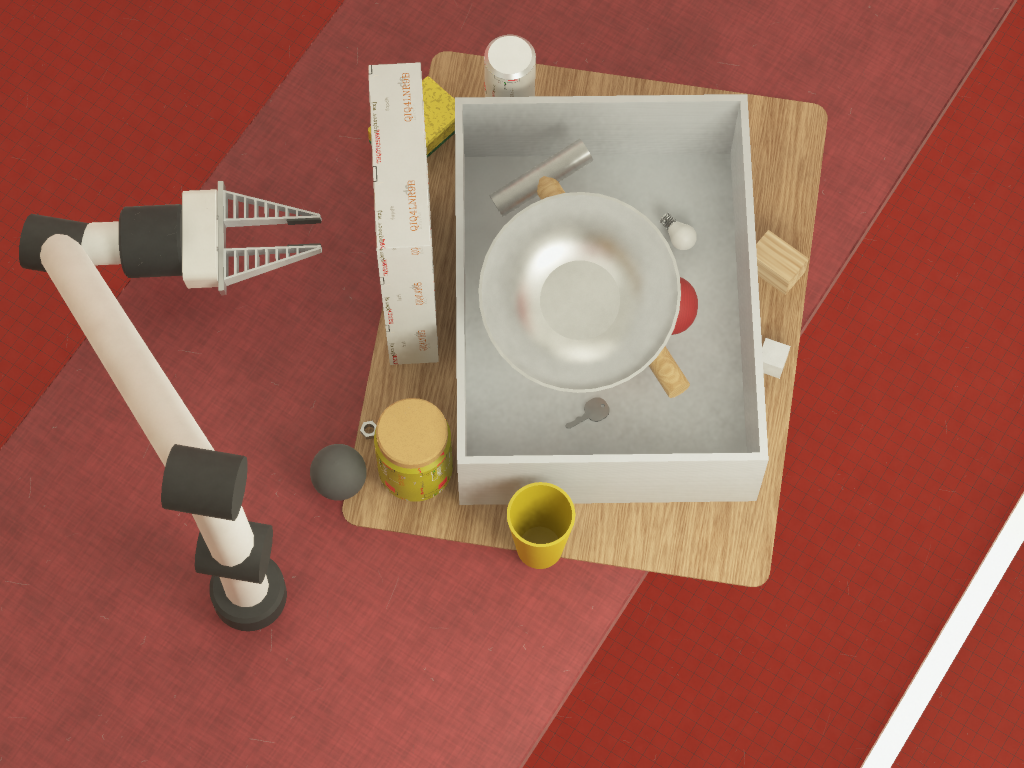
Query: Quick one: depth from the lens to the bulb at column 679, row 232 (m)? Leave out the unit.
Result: 2.51
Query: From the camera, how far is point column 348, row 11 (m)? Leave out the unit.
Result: 2.65
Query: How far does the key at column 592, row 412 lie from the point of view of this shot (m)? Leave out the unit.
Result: 2.46
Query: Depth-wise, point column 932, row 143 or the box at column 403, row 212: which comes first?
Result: box at column 403, row 212
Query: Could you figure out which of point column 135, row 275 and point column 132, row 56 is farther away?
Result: point column 132, row 56
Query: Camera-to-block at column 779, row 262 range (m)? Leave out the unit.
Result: 2.49
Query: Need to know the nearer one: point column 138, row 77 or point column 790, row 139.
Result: point column 790, row 139
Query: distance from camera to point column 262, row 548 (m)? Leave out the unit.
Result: 2.23
